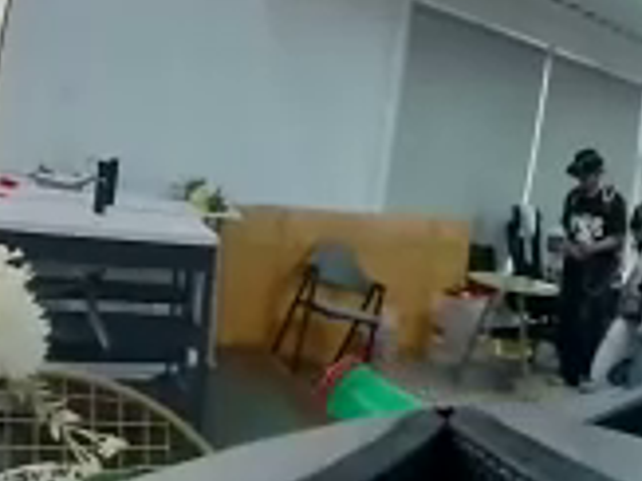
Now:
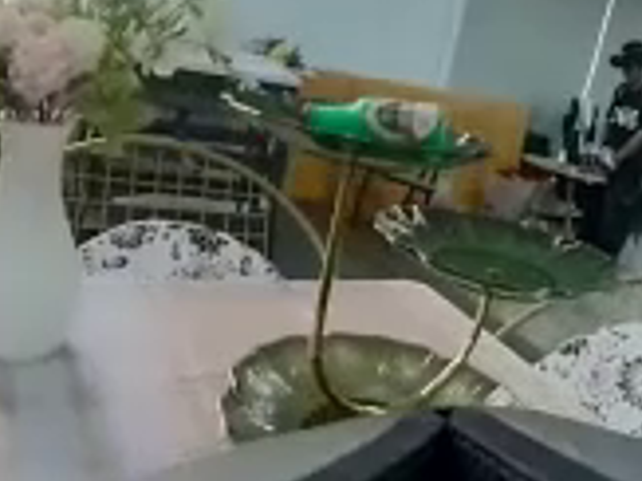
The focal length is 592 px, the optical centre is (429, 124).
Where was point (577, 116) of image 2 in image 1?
[519, 222]
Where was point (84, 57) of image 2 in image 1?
out of view
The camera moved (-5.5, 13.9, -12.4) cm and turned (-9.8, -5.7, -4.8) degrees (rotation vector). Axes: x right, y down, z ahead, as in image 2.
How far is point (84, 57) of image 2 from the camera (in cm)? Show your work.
Match in image 1: out of view, so can't triangulate
Depth by eye: about 38.9 cm
